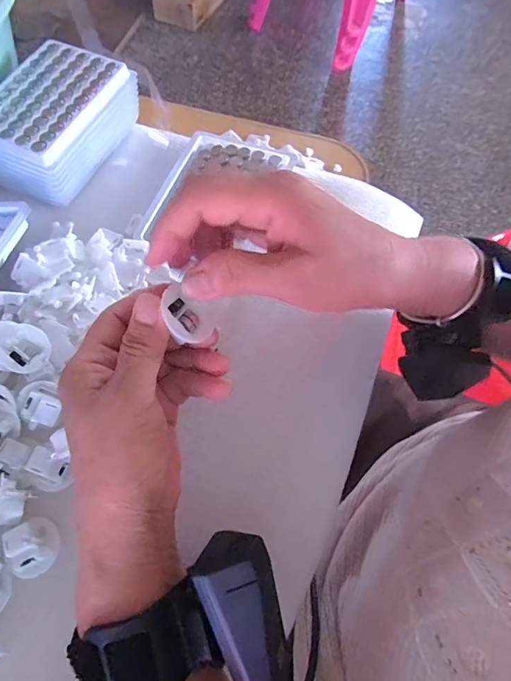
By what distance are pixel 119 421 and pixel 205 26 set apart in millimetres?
1982

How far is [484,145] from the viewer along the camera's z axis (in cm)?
145.3

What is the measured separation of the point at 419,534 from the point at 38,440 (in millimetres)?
246

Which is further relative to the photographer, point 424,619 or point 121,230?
point 121,230

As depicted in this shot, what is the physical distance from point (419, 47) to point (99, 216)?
180.5 cm

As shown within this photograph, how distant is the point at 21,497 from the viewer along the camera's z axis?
23.2 cm

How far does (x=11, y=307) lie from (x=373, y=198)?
0.299 meters

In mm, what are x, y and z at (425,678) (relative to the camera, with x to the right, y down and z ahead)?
(68, 137, 164)

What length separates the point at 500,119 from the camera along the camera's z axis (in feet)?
4.919

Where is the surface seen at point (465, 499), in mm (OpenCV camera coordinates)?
(113, 88, 230)

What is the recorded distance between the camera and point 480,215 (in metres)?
1.323

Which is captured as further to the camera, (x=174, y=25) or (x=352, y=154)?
(x=174, y=25)

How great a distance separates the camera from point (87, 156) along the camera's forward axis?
0.346 metres

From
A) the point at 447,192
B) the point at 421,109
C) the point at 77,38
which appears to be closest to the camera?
the point at 447,192

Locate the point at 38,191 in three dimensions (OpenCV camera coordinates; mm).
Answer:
(-184, -125, 340)

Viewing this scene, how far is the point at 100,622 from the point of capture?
0.166 meters

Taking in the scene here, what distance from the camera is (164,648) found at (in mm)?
169

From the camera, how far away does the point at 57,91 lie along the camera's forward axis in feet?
1.111

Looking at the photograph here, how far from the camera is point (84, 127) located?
13.20 inches

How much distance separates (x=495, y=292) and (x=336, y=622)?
247 mm

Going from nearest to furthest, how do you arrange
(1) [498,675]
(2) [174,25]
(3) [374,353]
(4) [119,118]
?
(1) [498,675] → (3) [374,353] → (4) [119,118] → (2) [174,25]

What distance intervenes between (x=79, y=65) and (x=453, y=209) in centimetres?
123.4

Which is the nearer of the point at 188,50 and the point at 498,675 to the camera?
the point at 498,675
